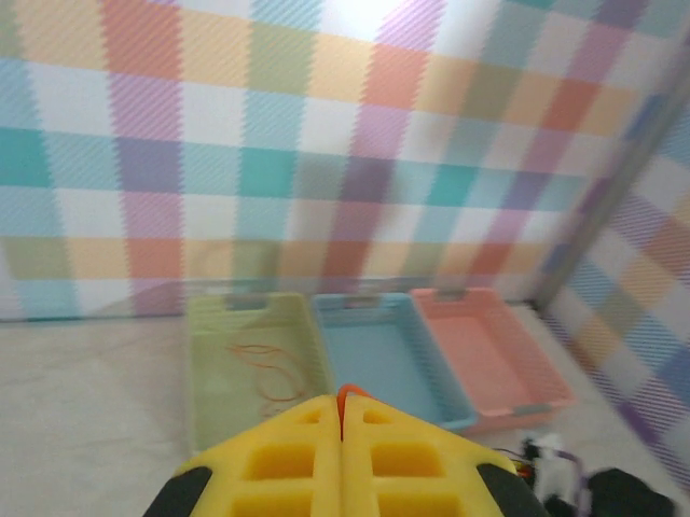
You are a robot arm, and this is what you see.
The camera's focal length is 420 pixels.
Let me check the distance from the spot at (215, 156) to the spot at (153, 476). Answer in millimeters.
462 mm
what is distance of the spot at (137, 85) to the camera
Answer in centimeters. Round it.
56 cm
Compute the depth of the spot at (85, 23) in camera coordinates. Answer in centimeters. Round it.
50 cm
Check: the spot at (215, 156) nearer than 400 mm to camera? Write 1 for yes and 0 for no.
0
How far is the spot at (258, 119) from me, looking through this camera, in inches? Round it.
25 in
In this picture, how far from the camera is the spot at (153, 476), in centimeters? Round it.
57 cm
